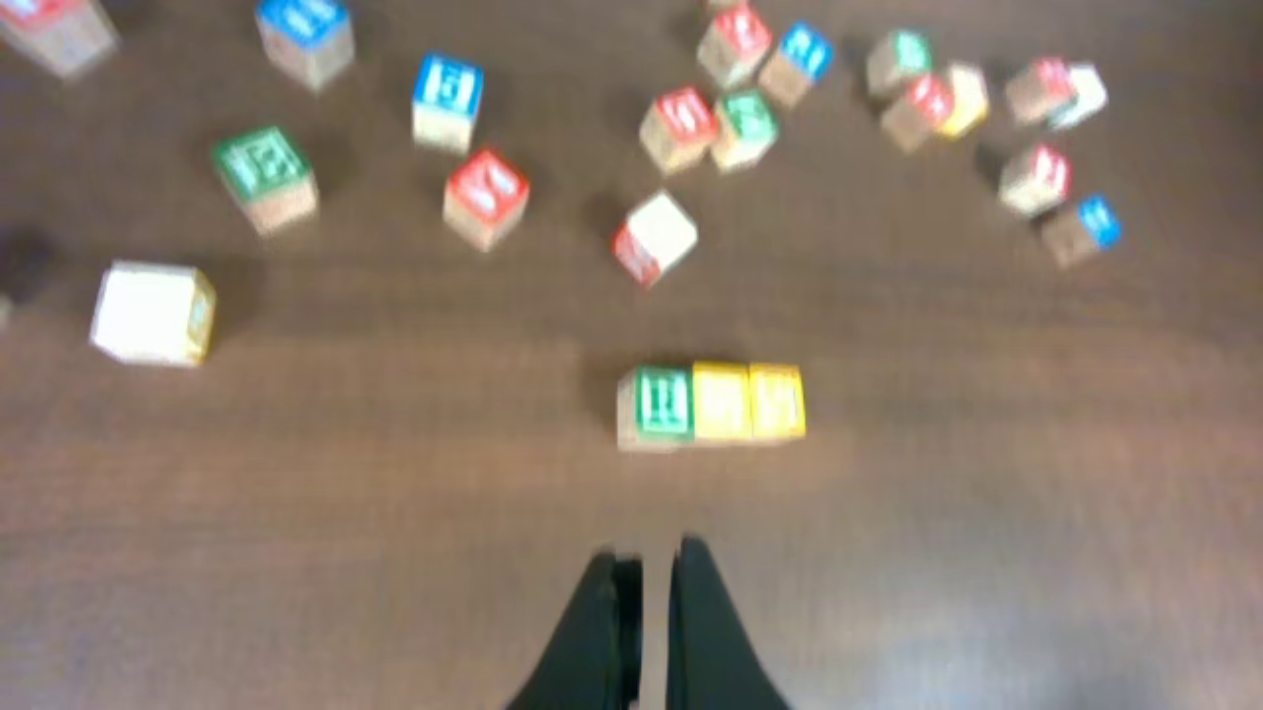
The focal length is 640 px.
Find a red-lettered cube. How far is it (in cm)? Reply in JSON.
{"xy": [488, 188], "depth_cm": 31.2}
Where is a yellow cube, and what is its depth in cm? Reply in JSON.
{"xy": [778, 413], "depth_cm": 32.4}
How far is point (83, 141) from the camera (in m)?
0.291
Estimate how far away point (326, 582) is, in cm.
26.9
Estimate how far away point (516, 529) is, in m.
0.298
